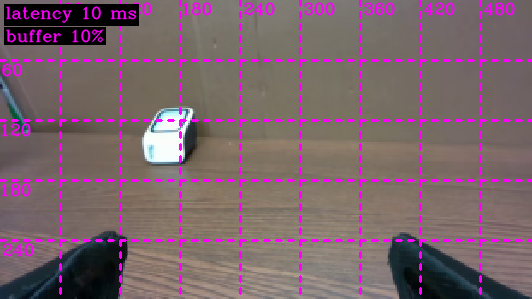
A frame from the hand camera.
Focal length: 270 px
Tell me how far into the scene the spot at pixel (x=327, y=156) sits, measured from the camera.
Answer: approx. 0.549m
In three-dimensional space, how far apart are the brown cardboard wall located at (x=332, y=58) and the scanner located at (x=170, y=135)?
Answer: approx. 0.364m
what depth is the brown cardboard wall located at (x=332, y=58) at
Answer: approx. 0.544m
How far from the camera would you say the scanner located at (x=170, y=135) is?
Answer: approx. 0.551m
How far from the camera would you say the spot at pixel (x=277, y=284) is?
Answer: approx. 0.291m
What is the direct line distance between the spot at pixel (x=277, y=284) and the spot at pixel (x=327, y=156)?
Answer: approx. 0.312m
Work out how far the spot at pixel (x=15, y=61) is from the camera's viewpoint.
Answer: approx. 0.770m
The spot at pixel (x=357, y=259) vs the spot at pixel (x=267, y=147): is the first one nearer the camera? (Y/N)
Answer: Y
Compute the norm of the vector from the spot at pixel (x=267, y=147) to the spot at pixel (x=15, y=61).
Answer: approx. 0.779m
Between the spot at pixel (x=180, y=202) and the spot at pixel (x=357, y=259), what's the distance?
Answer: approx. 0.282m
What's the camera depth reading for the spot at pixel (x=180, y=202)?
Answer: approx. 0.443m
